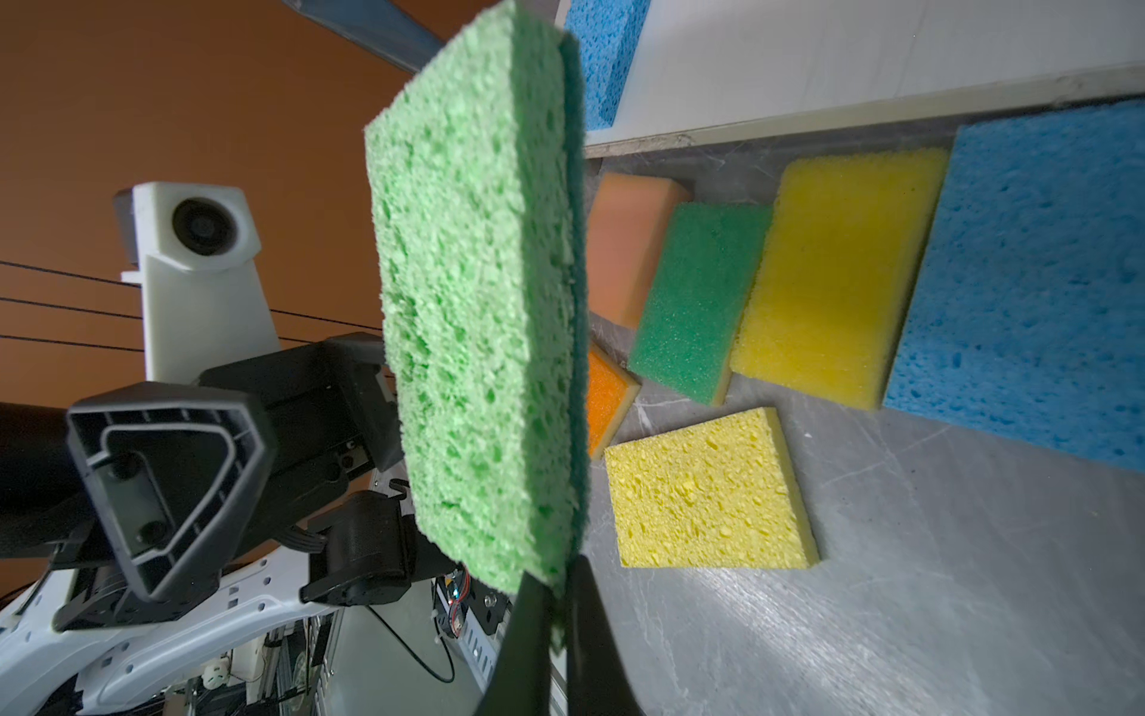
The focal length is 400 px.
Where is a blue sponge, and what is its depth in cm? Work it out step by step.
Location: (1020, 359)
Opposite edges: (1014, 119), (1014, 438)
Size in pixels = 438 − 119 = 319 px
True size ≈ 12.1 cm
Distance = focal length × true size / size in pixels = 400 × 12.1 / 319 = 15.2 cm
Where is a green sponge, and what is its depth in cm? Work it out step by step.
Location: (713, 244)
Opposite edges: (653, 284), (743, 307)
Size in pixels = √((743 − 653)² + (307 − 284)²) = 93 px
True size ≈ 6.3 cm
Distance = focal length × true size / size in pixels = 400 × 6.3 / 93 = 27.1 cm
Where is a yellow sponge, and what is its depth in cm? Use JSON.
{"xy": [701, 483], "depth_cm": 24.2}
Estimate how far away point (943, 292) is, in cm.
17.3
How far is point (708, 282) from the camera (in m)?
0.252
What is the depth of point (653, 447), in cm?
27.0
